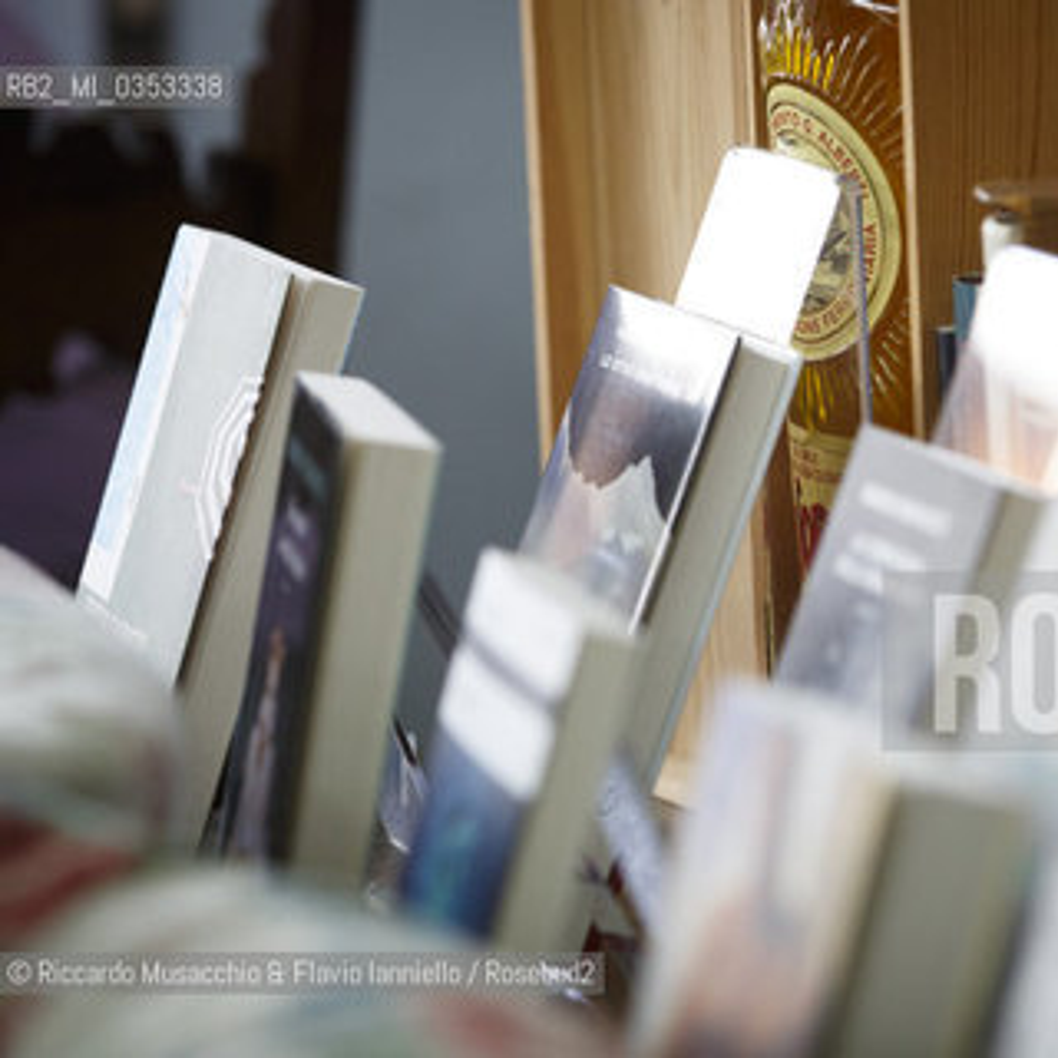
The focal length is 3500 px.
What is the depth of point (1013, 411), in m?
1.136
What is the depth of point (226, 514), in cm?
136.1
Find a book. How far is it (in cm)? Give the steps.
Position in the image: (209, 471)
Edges: (183, 828), (249, 246)
Apparent size = √((249 − 183)² + (828 − 246)²) = 586 px
True size ≈ 23.3 cm
Depth = focal length × true size / apparent size = 3500 × 23.3 / 586 = 139.2 cm
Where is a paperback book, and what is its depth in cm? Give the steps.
Position in the image: (332, 633)
Edges: (292, 864), (365, 381)
Apparent size = √((365 − 292)² + (864 − 381)²) = 488 px
True size ≈ 15.4 cm
Depth = focal length × true size / apparent size = 3500 × 15.4 / 488 = 110.5 cm
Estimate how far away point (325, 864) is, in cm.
111.2
